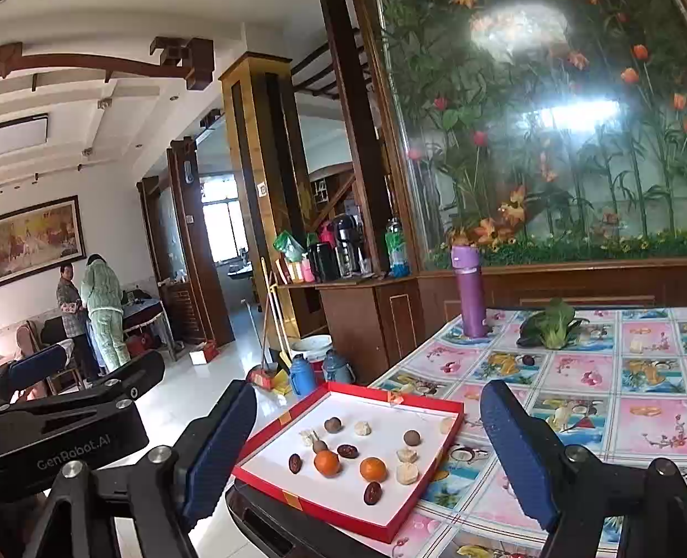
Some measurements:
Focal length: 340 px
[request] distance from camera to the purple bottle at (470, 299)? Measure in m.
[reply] Approx. 0.77 m
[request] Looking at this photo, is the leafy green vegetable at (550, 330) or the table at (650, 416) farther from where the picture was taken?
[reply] The leafy green vegetable
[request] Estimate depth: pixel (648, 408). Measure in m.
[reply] Approx. 0.32 m
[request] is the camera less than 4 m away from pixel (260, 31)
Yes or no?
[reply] Yes
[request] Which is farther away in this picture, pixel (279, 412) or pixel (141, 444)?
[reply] Pixel (279, 412)
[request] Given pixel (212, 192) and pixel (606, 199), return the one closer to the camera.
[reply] Pixel (606, 199)
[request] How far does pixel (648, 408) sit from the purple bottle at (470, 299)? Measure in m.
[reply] Approx. 0.49 m
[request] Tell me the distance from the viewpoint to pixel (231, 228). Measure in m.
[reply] Approx. 5.71 m
